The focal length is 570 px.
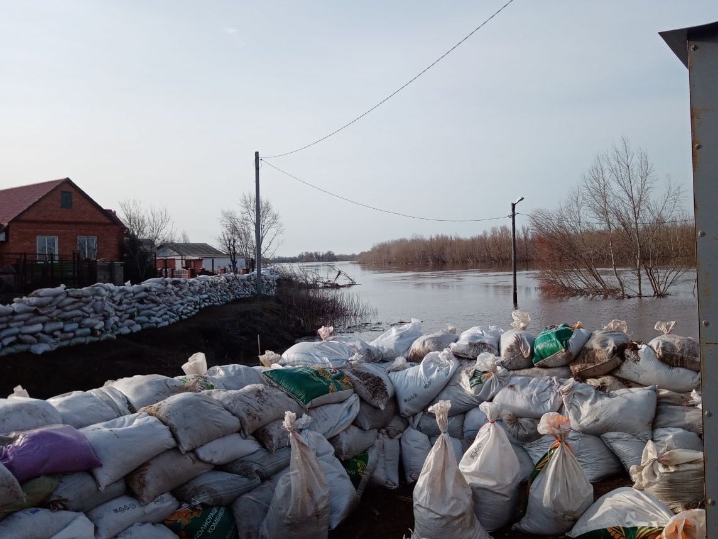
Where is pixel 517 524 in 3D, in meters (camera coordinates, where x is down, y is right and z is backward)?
(1.37, 0.85, -3.06)

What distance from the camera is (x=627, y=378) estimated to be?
3925 mm

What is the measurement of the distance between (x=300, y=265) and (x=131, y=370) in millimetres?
16202

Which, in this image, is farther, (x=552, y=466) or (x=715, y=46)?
(x=552, y=466)

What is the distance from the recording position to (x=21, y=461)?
2399 millimetres

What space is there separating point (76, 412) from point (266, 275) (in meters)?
20.6

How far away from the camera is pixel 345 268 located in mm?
67271

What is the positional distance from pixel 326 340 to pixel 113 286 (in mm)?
7513

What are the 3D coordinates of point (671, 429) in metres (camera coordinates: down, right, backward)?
(0.95, 1.87, -3.39)

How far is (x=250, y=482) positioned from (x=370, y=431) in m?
1.02

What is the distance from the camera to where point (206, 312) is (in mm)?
14991

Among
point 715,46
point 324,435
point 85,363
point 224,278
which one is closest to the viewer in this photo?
point 715,46

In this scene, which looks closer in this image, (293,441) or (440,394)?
(293,441)

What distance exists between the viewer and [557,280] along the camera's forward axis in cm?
2506

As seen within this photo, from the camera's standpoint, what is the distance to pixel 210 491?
2952 mm

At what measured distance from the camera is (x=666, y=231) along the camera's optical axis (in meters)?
22.5

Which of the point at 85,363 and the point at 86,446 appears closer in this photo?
the point at 86,446

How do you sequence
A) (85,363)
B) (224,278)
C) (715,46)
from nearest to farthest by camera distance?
(715,46) → (85,363) → (224,278)

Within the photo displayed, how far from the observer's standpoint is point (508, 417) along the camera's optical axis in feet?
12.1

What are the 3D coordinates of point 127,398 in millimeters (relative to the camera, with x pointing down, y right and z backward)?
(768, -1382, -3422)

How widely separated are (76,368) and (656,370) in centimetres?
825

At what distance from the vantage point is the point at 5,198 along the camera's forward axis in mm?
24575

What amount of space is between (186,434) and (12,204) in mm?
24543
